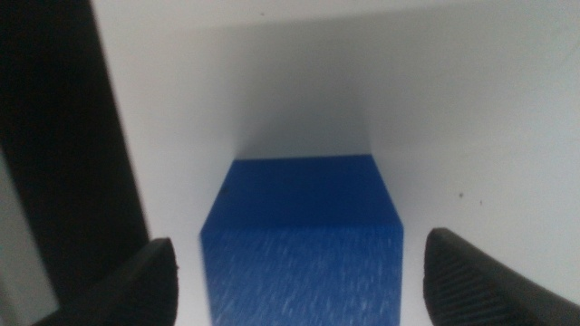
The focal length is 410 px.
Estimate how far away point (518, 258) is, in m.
0.144
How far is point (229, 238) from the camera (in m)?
0.095
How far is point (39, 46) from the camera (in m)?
0.130
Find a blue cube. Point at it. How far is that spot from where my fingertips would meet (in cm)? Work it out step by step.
Where the fingertips would meet: at (307, 263), depth ~ 11.9 cm
Blue cube: at (303, 230), depth ~ 9.3 cm
Ahead = object depth - fingertip depth = 9.3 - 11.9 = -2.6 cm
Right of the fingertips ~ -0.2 cm
Down from the fingertips ~ -1.4 cm
Straight-line distance = sqrt(ahead**2 + right**2 + down**2) = sqrt((-2.6)**2 + (-0.2)**2 + (-1.4)**2) = 3.0 cm
